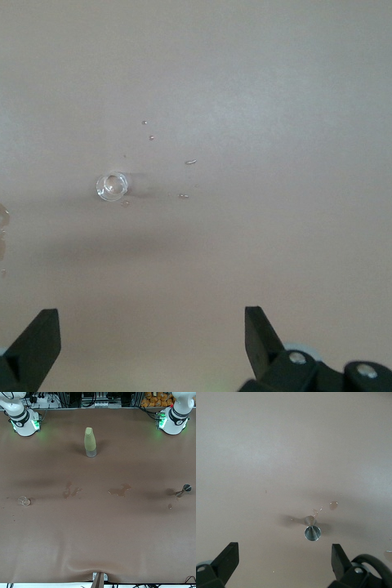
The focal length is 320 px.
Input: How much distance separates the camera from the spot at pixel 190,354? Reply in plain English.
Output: Depth: 67.5 centimeters.
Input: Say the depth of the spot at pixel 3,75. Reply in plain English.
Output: That's 56.8 centimeters.
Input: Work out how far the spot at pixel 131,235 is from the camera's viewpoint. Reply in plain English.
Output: About 62.8 centimeters.
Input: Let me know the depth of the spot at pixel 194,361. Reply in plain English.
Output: Estimated at 67.8 centimeters.
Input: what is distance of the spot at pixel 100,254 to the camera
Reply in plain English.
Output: Maybe 63.1 centimeters.
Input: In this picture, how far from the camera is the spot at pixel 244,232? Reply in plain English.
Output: The spot at pixel 244,232 sits about 63.8 centimeters away.
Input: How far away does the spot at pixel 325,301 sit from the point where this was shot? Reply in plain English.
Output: Around 66.8 centimeters.
